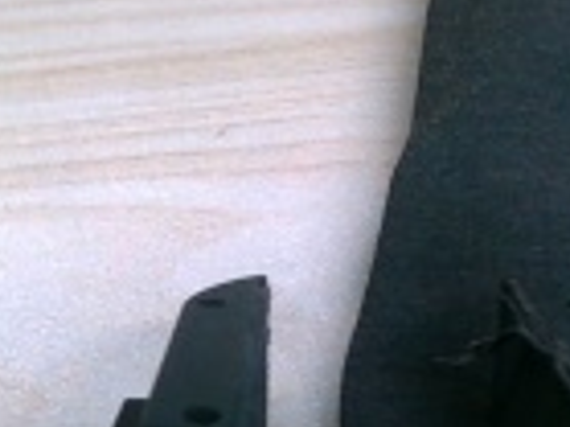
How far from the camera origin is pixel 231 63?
5.56 inches

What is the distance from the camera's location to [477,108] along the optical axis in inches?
4.64

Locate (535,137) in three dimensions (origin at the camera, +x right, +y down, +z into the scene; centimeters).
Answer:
(3.2, -0.9, 11.3)

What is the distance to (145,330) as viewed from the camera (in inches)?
4.55

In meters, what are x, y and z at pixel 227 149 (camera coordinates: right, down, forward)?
(-0.008, -0.009, 0.132)

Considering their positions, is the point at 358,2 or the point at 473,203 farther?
the point at 358,2

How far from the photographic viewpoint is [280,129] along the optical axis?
0.135 metres

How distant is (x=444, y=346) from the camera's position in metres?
0.096

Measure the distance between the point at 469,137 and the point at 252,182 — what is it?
0.034m

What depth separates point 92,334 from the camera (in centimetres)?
11.5

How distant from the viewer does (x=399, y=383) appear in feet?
0.308

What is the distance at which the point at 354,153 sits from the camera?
0.133m

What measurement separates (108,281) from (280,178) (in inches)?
1.13

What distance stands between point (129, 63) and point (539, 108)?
6.1 cm

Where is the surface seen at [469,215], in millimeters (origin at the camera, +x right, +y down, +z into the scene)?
(21, 0, 103)

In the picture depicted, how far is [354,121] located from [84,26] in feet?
0.148

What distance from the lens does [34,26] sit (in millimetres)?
143

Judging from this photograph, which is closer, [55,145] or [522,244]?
[522,244]

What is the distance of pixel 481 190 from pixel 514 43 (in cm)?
3.9

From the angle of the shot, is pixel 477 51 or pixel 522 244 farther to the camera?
pixel 477 51
